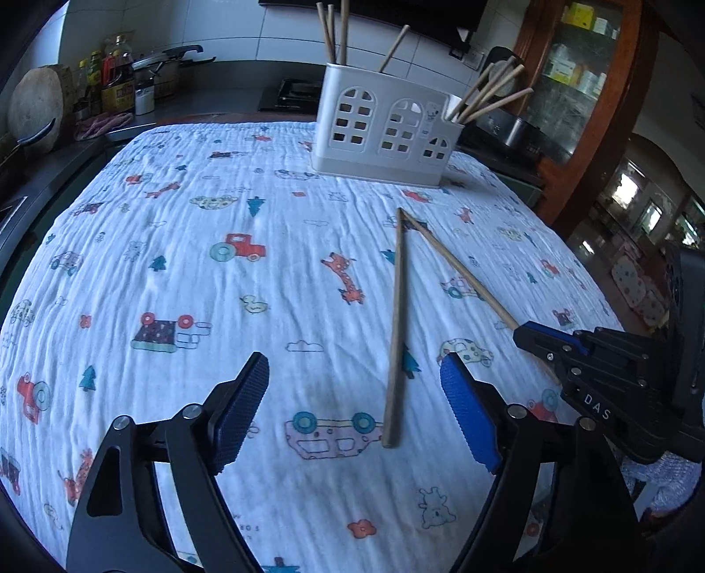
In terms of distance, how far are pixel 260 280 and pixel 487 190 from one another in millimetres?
454

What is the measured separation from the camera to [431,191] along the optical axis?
1.209 ft

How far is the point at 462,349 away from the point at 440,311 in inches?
1.42

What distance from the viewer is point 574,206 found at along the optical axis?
86.6 cm

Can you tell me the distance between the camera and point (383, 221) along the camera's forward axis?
0.273m

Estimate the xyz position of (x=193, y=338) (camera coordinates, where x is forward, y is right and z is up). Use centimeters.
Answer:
(14.5, -10.1, -3.3)

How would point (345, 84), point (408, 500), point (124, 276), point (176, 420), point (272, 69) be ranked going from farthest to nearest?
point (272, 69), point (345, 84), point (124, 276), point (408, 500), point (176, 420)

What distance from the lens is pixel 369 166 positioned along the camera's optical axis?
32.8 cm

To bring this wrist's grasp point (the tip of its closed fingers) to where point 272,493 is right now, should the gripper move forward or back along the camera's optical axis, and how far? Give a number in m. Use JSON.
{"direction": "back", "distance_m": 0.031}

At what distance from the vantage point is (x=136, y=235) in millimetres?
185

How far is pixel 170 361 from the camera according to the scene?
130 millimetres

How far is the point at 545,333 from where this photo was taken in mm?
161

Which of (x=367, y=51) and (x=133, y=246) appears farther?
(x=367, y=51)

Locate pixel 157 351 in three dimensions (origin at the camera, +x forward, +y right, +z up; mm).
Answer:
(131, -122, -41)

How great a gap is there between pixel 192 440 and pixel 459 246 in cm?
28.6

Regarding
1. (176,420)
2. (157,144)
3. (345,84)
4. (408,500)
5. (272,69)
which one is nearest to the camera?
(176,420)

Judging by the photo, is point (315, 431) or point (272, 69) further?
point (272, 69)

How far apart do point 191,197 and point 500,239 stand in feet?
1.228

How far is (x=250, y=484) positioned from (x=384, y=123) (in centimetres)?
35.5

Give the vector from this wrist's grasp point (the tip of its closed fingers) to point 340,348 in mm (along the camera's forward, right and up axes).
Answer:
(37, -9, -5)

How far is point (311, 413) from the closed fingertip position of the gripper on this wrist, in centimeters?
4.2

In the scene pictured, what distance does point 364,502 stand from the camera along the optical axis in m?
0.106

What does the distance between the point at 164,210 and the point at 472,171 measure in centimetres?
56.3

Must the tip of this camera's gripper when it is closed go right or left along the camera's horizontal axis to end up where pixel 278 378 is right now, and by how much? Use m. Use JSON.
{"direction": "left", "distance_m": 0.044}

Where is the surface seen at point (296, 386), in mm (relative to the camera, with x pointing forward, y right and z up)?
(144, -33, -57)

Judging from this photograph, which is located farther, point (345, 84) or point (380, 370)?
point (345, 84)

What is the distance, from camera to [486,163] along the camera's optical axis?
78.9 centimetres
